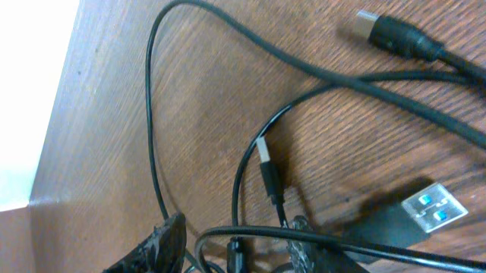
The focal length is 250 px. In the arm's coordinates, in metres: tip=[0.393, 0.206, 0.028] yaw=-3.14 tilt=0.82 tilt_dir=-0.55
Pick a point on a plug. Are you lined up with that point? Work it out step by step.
Plug: pixel (393, 35)
Going straight down, the gripper lands at: (281, 209)
Gap right in the picture ≈ 0.044 m
Gap up in the picture ≈ 0.069 m
Picture right, in the arm's axes = (cos(yaw), sin(yaw)) = (cos(-3.14), sin(-3.14)) = (-1.000, -0.002)
Picture up, in the arm's axes = (-sin(yaw), cos(yaw)) = (0.002, -1.000)
Move = gap right · picture right + gap up · picture up = 0.044 · (-1.000, -0.002) + 0.069 · (0.002, -1.000) = (-0.044, -0.069) m
New position = tip + move = (0.393, 0.206) + (-0.044, -0.069) = (0.349, 0.137) m
Length of the move = √((-0.044)² + (-0.069)²) = 0.082 m
Lined up (within 0.02 m)? 0.082 ≥ 0.02, so no
